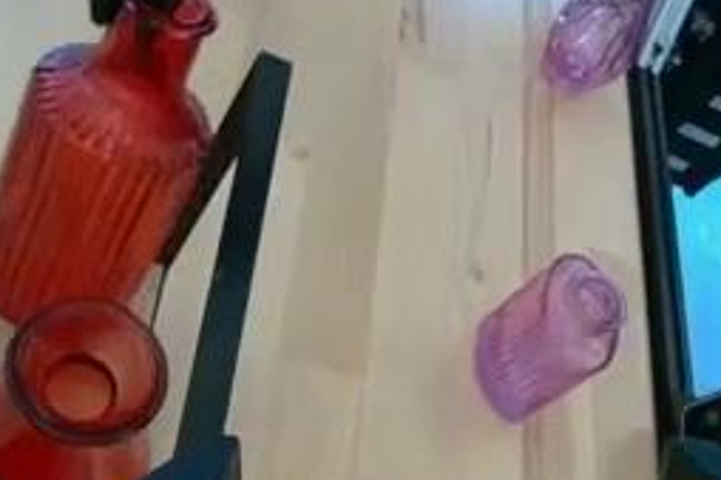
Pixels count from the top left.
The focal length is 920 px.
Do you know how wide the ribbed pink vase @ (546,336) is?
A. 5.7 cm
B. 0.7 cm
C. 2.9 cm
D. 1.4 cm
A
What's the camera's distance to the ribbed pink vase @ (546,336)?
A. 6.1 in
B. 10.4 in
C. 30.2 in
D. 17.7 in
D
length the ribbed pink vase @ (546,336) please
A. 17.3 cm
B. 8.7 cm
B
